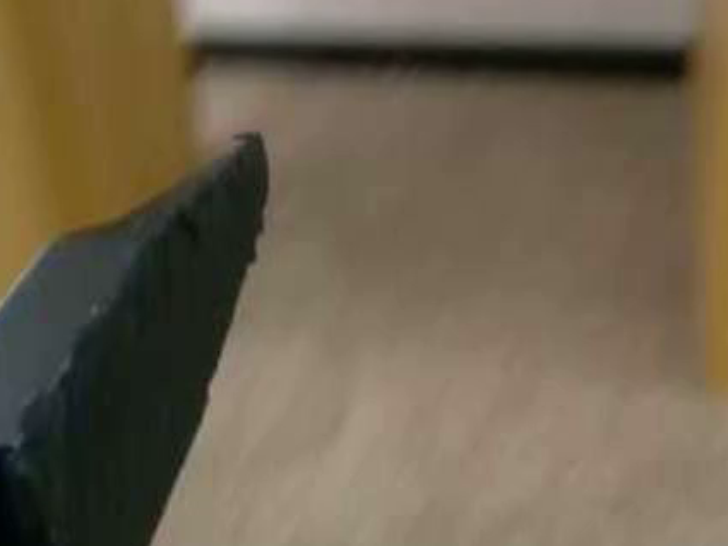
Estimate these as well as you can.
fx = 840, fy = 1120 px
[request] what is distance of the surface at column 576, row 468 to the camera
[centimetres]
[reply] 57.1
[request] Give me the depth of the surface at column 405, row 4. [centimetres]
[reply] 128.0
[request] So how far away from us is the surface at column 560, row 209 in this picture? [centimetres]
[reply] 81.7
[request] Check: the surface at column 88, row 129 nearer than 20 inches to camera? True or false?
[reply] False.
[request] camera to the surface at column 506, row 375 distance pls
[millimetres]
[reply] 653
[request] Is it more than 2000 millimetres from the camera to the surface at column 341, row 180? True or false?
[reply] False.
